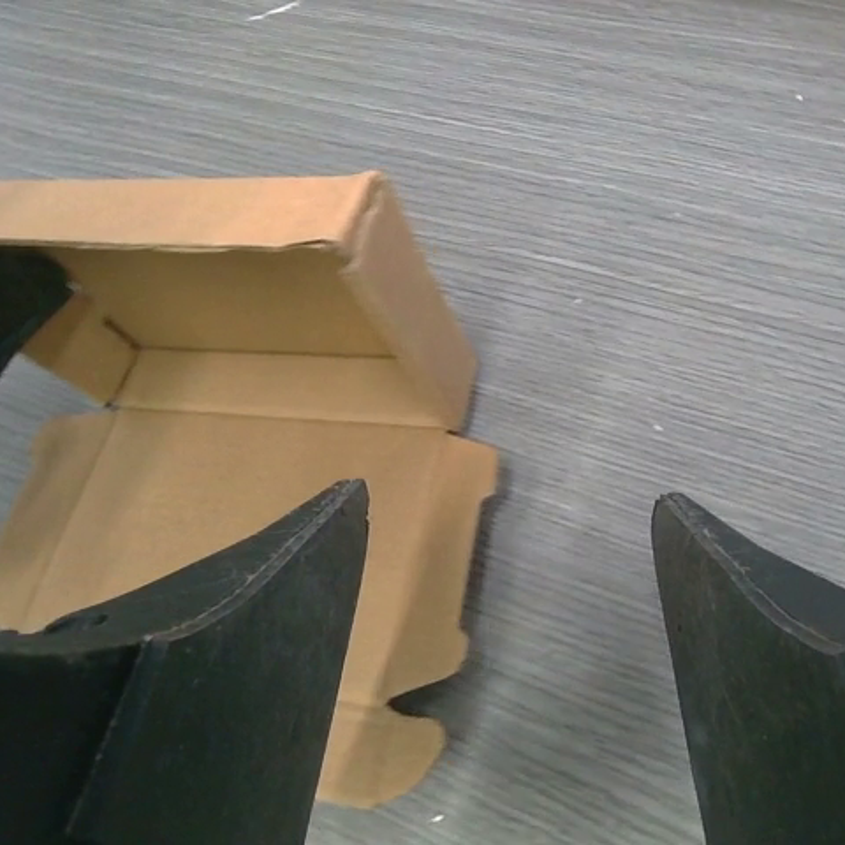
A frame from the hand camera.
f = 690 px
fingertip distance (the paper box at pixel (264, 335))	11.2 cm
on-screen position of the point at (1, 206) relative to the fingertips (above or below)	above
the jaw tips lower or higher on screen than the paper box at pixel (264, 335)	lower
